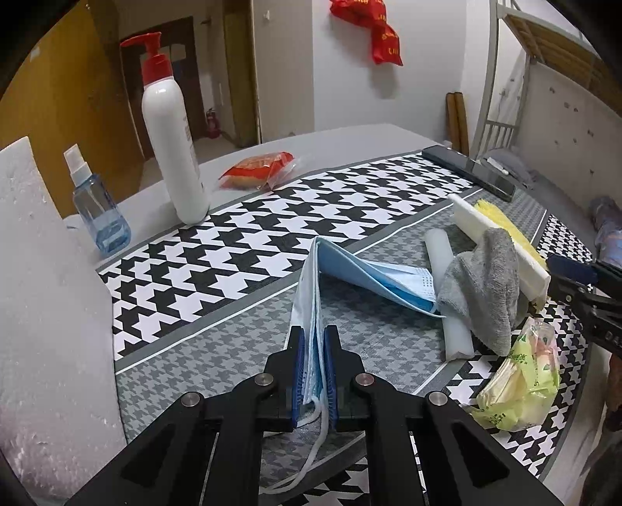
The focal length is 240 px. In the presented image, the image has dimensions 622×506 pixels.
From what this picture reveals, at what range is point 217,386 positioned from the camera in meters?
0.118

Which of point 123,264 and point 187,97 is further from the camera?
point 187,97

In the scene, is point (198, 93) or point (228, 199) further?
point (198, 93)

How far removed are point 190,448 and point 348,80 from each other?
1.478 meters

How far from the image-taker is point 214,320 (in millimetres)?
148

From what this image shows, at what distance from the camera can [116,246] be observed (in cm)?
19.8

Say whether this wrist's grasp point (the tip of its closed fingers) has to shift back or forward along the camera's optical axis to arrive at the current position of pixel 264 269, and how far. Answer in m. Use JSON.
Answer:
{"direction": "forward", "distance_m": 0.045}

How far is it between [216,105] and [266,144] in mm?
3276

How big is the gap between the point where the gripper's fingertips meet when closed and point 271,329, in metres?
0.029

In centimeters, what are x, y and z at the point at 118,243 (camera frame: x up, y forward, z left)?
(3.0, 19.9, 21.5)

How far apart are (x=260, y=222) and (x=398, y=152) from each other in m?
0.266

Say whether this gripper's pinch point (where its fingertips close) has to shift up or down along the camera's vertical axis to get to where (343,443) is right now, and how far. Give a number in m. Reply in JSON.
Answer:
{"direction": "down", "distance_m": 0.052}

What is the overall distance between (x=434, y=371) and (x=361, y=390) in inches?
3.07

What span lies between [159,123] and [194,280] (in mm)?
133

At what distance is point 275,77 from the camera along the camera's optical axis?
1183mm

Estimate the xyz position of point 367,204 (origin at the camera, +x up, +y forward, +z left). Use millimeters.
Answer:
(67, 230, -55)

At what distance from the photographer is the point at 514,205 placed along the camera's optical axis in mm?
250

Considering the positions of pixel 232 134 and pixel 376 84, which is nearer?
pixel 376 84

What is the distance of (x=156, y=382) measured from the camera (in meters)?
0.115

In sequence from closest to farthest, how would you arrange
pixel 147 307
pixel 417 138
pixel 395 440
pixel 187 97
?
pixel 395 440
pixel 147 307
pixel 417 138
pixel 187 97

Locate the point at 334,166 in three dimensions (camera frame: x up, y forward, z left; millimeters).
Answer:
(137, 291, -28)

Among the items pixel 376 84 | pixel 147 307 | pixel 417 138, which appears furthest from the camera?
pixel 376 84

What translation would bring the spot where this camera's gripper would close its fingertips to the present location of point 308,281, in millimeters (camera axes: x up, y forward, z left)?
(30, -12, 2)

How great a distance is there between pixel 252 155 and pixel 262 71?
1590mm

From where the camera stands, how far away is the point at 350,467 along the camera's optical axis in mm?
89

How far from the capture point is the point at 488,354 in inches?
4.78

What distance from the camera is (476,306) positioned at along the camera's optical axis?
4.60 inches
